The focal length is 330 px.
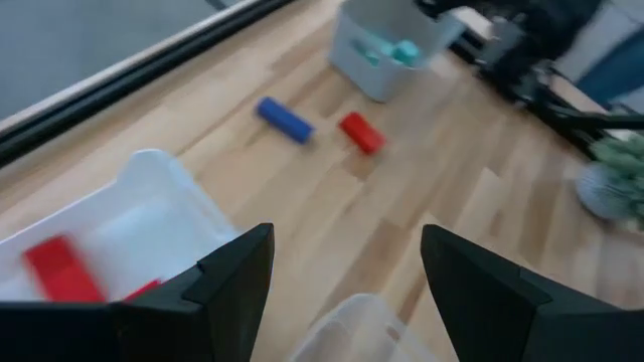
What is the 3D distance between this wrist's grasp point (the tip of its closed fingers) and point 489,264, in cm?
4.4

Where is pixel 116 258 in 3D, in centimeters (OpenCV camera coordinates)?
(-19.1, 6.9, 29.7)

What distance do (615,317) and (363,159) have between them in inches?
15.65

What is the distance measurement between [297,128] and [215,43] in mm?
173

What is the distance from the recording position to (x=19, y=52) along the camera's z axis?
4.135 ft

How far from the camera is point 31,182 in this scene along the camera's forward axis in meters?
0.303

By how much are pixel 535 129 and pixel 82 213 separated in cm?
69.1

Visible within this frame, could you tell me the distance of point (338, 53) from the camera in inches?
18.93

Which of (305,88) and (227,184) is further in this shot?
(305,88)

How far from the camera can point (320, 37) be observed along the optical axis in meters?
0.521

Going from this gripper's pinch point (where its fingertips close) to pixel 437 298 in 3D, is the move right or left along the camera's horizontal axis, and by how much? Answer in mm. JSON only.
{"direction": "right", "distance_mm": 23}

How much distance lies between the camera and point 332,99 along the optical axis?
471 millimetres

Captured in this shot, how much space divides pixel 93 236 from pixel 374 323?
29.0cm

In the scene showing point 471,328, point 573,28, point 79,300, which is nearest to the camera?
point 471,328

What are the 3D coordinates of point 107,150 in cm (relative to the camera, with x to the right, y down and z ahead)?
(-22.7, -3.5, 33.8)

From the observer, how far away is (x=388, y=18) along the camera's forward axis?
57.1 centimetres

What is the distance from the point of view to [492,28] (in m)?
0.699

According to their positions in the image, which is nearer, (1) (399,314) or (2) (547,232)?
(1) (399,314)

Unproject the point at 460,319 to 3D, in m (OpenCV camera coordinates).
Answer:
(0.035, 0.035, 0.084)

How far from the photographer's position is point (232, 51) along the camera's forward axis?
0.450 meters

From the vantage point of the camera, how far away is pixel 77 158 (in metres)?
0.325

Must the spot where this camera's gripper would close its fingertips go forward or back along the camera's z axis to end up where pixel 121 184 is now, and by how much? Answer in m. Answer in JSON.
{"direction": "forward", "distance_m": 0.173}

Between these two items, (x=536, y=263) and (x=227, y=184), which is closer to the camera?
(x=227, y=184)

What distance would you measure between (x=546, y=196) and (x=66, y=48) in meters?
1.737

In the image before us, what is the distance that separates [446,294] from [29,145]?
396 mm

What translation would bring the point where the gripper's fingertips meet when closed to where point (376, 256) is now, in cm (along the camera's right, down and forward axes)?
(5.1, 6.6, 27.2)

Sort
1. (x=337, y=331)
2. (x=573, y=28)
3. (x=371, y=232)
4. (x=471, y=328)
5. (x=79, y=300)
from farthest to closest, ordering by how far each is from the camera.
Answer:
(x=573, y=28), (x=371, y=232), (x=337, y=331), (x=79, y=300), (x=471, y=328)
